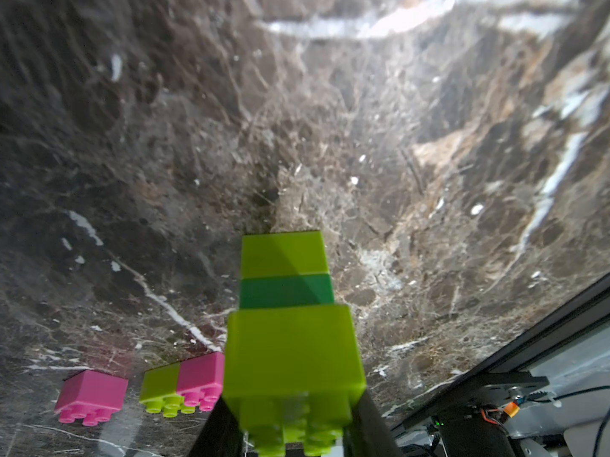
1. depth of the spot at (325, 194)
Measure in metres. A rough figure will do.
Roughly 0.10m.
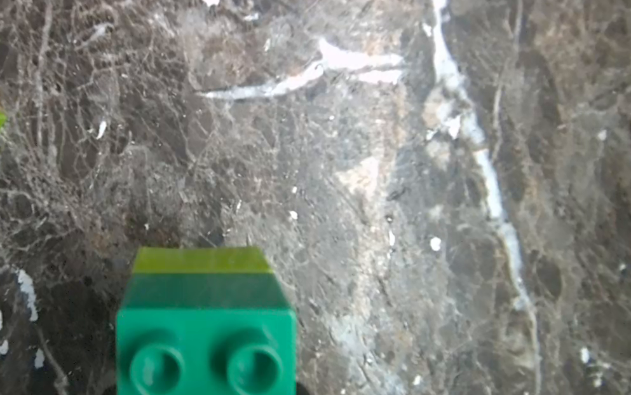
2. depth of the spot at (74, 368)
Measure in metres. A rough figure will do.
Roughly 0.14m.
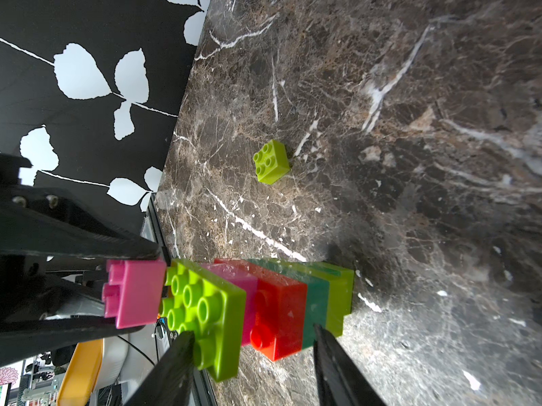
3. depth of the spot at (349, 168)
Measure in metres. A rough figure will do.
Roughly 0.19m.
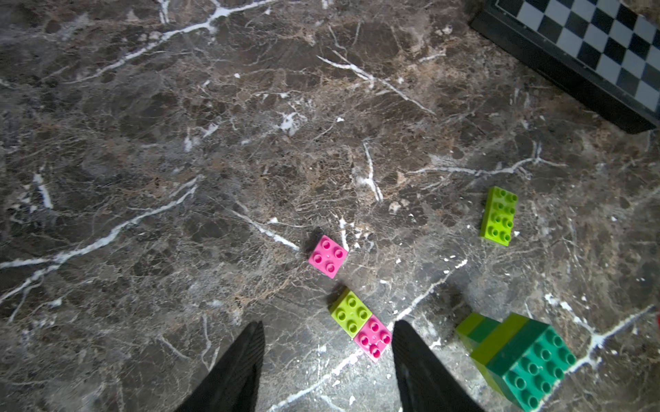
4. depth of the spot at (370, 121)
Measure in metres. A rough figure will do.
Roughly 0.30m.
